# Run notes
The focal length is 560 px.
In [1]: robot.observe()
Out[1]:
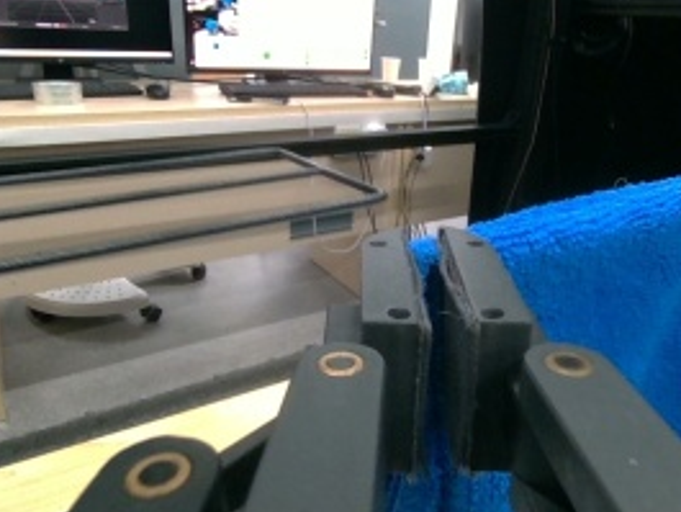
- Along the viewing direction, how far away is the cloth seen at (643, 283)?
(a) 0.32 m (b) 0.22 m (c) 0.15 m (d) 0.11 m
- (c) 0.15 m
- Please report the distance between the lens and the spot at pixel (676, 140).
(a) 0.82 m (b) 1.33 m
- (b) 1.33 m
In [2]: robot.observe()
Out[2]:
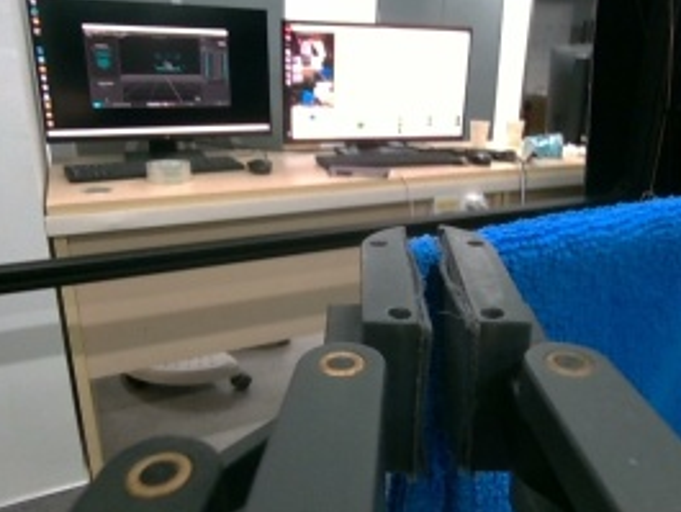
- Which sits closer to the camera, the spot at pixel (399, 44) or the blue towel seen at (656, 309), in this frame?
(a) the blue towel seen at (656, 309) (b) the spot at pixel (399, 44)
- (a) the blue towel seen at (656, 309)
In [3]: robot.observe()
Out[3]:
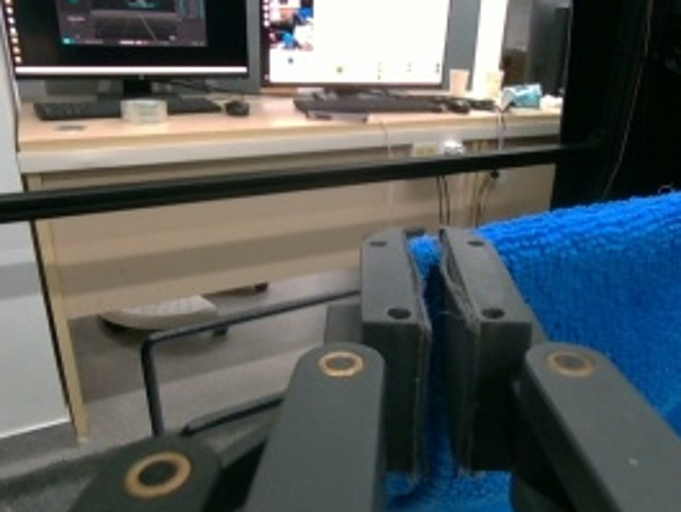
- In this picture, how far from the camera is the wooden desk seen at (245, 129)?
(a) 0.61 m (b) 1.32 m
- (b) 1.32 m
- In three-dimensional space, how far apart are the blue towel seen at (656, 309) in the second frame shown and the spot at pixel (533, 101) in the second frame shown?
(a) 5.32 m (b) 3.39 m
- (a) 5.32 m
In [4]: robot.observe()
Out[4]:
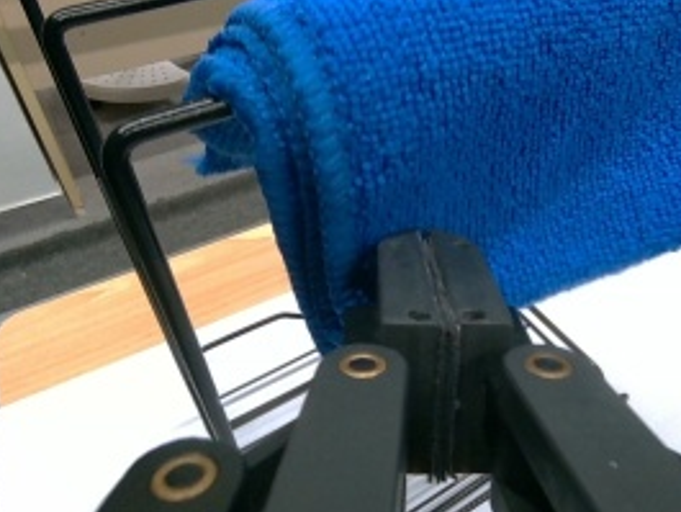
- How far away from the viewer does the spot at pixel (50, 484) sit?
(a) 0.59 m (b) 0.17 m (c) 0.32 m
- (c) 0.32 m
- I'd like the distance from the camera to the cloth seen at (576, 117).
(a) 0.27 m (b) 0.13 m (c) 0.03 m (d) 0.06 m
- (b) 0.13 m
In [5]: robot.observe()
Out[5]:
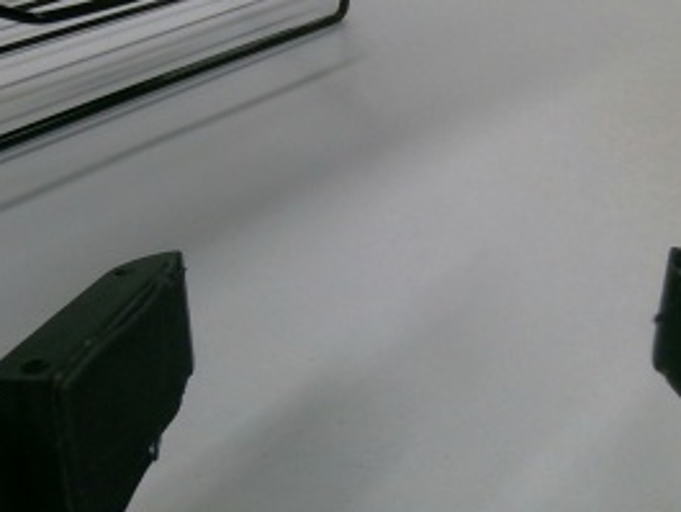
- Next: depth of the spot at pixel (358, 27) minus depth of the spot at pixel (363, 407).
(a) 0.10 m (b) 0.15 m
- (a) 0.10 m
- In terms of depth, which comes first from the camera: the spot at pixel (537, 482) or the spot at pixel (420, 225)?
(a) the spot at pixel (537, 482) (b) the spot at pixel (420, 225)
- (a) the spot at pixel (537, 482)
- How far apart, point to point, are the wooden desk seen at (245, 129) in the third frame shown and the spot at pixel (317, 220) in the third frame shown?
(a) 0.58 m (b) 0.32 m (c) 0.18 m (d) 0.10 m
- (b) 0.32 m
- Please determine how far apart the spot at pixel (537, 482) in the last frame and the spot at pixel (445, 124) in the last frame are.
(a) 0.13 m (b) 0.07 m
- (a) 0.13 m
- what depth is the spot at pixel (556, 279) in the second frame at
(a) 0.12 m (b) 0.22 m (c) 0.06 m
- (a) 0.12 m
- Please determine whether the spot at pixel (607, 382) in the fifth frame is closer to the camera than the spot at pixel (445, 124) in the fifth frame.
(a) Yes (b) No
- (a) Yes
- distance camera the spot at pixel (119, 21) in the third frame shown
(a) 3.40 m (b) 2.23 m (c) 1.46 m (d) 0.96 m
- (c) 1.46 m
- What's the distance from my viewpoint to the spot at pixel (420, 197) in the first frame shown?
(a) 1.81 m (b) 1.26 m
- (a) 1.81 m
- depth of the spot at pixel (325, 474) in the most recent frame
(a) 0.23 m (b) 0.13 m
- (b) 0.13 m
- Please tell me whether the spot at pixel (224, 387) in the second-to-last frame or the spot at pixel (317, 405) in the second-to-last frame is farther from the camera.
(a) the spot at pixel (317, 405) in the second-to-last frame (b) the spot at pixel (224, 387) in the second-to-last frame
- (b) the spot at pixel (224, 387) in the second-to-last frame
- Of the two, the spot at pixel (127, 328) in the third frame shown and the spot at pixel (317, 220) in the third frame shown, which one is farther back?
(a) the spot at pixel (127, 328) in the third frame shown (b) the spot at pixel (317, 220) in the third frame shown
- (a) the spot at pixel (127, 328) in the third frame shown
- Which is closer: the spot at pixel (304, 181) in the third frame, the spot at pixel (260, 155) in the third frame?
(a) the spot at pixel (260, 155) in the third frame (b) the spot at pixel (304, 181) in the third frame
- (b) the spot at pixel (304, 181) in the third frame
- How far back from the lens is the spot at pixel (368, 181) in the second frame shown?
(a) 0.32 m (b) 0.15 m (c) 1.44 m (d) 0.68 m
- (c) 1.44 m
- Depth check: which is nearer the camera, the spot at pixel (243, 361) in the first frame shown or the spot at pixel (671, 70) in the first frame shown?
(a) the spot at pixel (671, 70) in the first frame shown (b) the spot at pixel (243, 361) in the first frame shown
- (a) the spot at pixel (671, 70) in the first frame shown
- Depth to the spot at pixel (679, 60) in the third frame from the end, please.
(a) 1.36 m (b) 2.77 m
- (a) 1.36 m
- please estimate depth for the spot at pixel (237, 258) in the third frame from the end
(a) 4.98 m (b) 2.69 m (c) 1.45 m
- (c) 1.45 m
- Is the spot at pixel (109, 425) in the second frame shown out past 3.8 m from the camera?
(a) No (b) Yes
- (a) No
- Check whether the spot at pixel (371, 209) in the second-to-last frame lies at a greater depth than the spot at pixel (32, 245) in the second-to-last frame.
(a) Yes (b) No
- (b) No
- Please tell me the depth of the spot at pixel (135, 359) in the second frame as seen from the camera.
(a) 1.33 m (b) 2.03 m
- (a) 1.33 m
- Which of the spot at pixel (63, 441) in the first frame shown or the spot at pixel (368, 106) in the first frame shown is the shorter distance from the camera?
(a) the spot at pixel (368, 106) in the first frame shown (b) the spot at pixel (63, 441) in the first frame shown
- (b) the spot at pixel (63, 441) in the first frame shown
